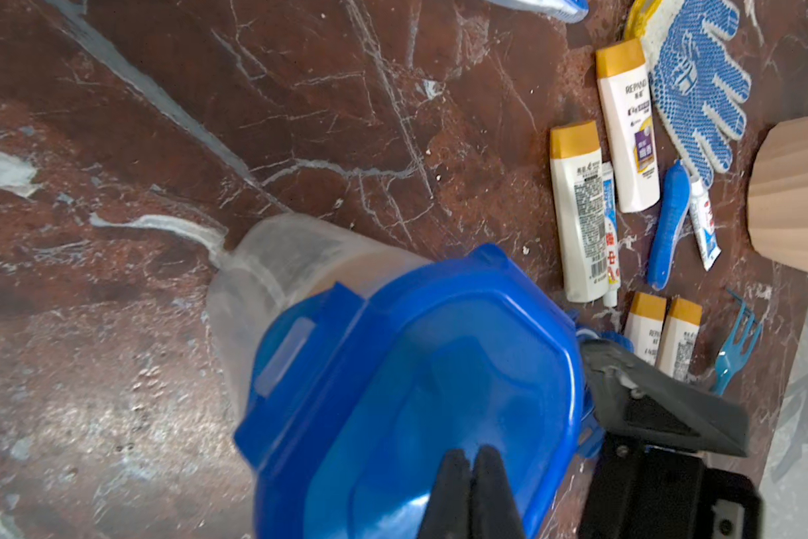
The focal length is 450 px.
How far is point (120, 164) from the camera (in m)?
0.17
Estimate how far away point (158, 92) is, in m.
0.18
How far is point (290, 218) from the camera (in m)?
0.21
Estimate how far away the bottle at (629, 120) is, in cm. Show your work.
True span ≈ 11.8 cm
Edge pixels: (617, 44), (644, 209)
Apparent span = √((644 − 617)² + (209 − 44)²) = 167 px
Distance from the camera = focal length × true span ÷ apparent span = 450 × 11.8 ÷ 167 = 31.8 cm
